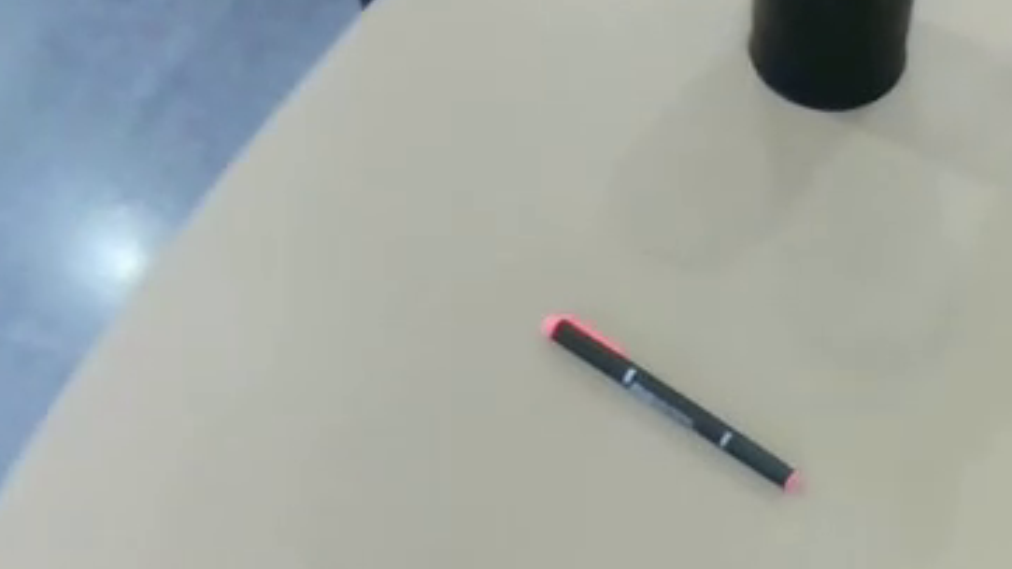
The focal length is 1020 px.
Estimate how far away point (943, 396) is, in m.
0.450
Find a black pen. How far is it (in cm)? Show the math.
Position in the image: (578, 337)
Opposite edges: (546, 318), (800, 484)
Size in the image = √((800 − 546)² + (484 − 318)²) = 303 px
True size ≈ 13.9 cm
Distance = focal length × true size ÷ size in the image = 1020 × 13.9 ÷ 303 = 46.8 cm
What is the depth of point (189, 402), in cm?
49.1
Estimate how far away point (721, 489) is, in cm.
45.0
